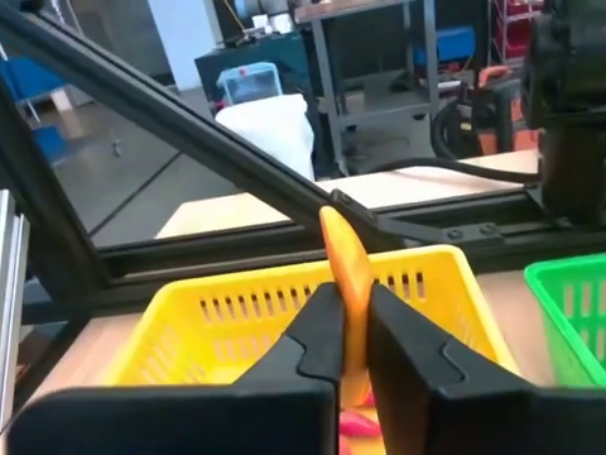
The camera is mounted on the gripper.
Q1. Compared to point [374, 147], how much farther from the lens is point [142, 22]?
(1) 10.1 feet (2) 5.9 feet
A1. 2

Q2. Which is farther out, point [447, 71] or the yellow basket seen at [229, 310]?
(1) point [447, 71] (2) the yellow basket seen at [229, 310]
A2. 1

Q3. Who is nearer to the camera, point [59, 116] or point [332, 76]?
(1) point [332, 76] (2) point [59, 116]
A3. 1

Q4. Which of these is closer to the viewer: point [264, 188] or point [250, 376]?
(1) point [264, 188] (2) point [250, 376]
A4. 2

